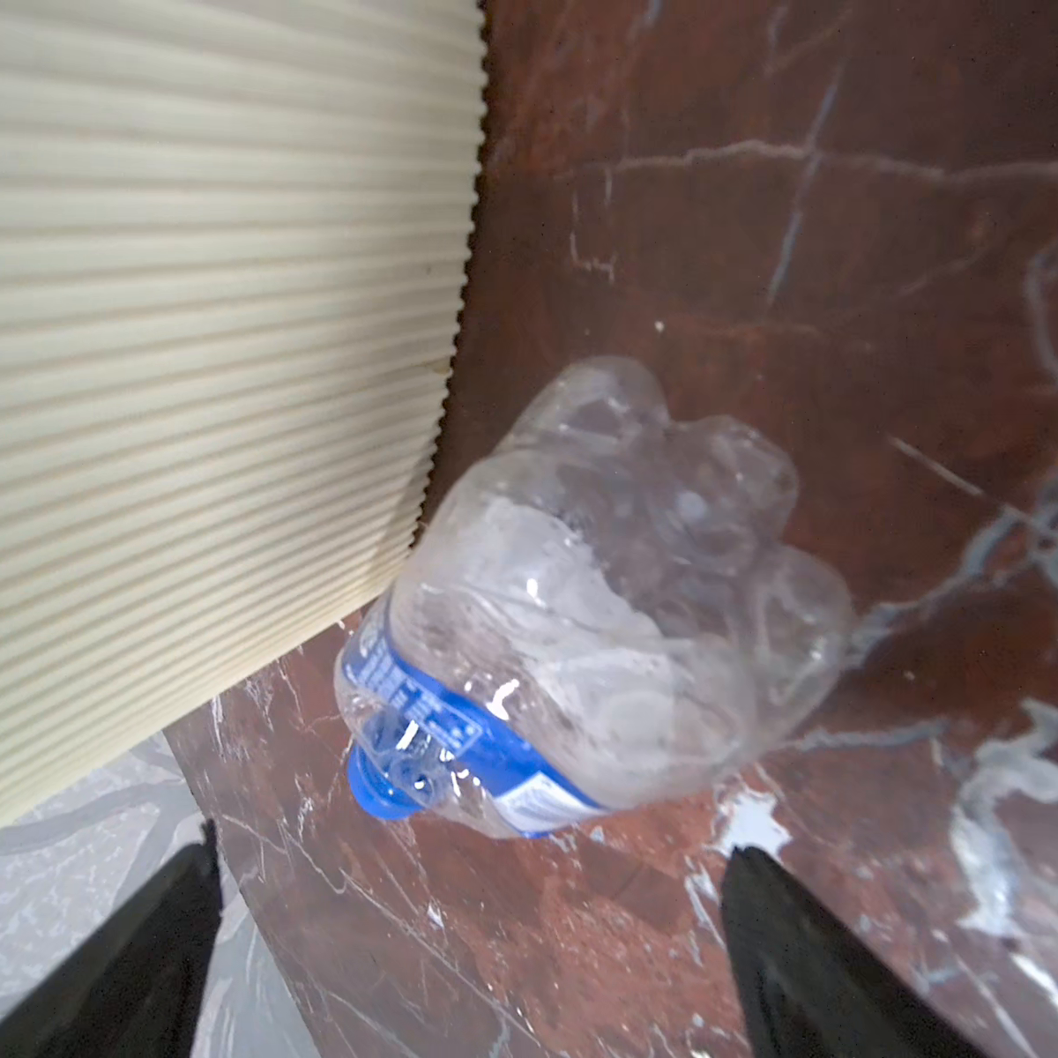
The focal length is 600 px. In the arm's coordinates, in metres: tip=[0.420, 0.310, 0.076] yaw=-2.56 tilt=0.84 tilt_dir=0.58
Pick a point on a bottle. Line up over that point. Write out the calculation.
Bottle: at (599, 641)
Going straight down, the gripper lands at: (543, 796)
Offset right in the picture: about 0.010 m
Offset up in the picture: about 0.039 m
Picture right, in the arm's axes = (cos(yaw), sin(yaw)) = (cos(-2.56), sin(-2.56)) = (-0.836, -0.549)
Picture up, in the arm's axes = (-sin(yaw), cos(yaw)) = (0.549, -0.836)
Move = offset right * picture right + offset up * picture up = 0.010 * (-0.836, -0.549) + 0.039 * (0.549, -0.836) = (0.013, -0.038) m
New position = tip + move = (0.420, 0.310) + (0.013, -0.038) = (0.433, 0.272) m
Distance to move = sqrt(0.013^2 + (-0.038)^2) = 0.040 m
Lined up already (within 0.02 m)? 0.040 >= 0.02, so no
